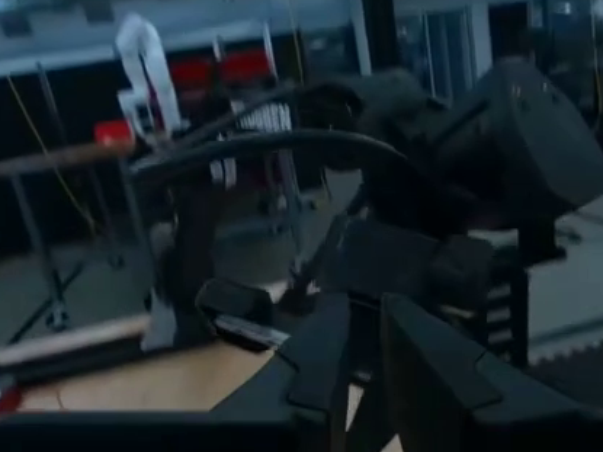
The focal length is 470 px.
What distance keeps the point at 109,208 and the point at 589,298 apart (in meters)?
3.221

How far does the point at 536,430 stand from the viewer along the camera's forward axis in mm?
44

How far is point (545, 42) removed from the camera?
14.394 ft

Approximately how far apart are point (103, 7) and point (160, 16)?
470 mm

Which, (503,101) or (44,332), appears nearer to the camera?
(503,101)

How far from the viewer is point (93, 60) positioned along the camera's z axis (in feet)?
12.795

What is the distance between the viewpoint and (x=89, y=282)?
11.409 feet

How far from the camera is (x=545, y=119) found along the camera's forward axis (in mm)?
209

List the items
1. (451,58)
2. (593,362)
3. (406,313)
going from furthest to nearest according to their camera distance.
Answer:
(451,58)
(593,362)
(406,313)

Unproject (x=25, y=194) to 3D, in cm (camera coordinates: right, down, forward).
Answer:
(-149.5, -17.3, 262.4)

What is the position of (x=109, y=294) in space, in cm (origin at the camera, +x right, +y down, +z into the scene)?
(-125.9, 45.0, 315.6)

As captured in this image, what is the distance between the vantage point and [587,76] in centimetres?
431.9

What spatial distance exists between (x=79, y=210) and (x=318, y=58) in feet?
8.267

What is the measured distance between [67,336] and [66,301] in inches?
102.54

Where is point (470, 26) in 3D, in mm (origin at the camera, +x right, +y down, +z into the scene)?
(1629, -1923, 4463)

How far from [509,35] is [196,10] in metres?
2.957

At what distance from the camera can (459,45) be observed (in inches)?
177.92

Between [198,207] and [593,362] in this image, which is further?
[593,362]

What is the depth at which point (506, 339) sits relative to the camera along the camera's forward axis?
0.784 m

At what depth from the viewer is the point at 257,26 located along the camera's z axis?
4.407 metres

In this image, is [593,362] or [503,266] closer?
[503,266]

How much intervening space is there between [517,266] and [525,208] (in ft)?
2.065

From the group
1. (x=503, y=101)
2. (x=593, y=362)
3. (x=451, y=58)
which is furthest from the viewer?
(x=451, y=58)
